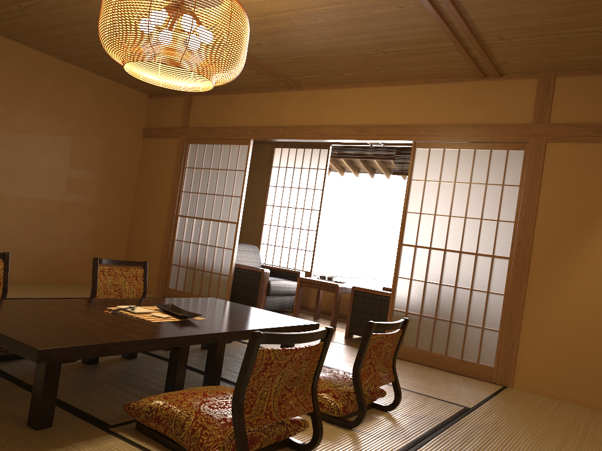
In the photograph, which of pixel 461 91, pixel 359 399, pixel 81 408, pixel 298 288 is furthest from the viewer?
pixel 298 288

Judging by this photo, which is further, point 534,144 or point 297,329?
point 534,144

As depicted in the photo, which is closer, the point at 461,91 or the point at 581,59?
the point at 581,59

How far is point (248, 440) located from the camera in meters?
2.01

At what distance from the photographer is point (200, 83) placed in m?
3.24

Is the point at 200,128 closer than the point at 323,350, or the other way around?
the point at 323,350

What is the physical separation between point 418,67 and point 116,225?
417 centimetres

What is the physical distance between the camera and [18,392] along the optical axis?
2.43 meters

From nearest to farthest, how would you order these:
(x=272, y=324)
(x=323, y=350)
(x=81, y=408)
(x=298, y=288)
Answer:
(x=323, y=350) < (x=81, y=408) < (x=272, y=324) < (x=298, y=288)

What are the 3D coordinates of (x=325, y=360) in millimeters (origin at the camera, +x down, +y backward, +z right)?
(974, -4060, 190)

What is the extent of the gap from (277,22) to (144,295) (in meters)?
2.40

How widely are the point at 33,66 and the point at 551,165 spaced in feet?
16.8

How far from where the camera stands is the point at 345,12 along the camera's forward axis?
3.60 m

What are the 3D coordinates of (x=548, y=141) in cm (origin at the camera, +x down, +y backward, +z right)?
(-74, -407, 193)

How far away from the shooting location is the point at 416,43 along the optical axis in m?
3.93

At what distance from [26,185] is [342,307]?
13.1 feet

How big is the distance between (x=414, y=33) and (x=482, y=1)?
2.13ft

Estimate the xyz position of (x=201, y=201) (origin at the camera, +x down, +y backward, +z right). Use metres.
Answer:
(-0.64, -9.79, -1.86)

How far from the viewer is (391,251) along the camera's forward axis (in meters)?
13.1

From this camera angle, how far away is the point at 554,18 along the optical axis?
326 cm

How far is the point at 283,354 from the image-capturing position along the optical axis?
195 centimetres

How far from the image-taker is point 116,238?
6.59 meters

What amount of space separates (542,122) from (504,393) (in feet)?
6.92
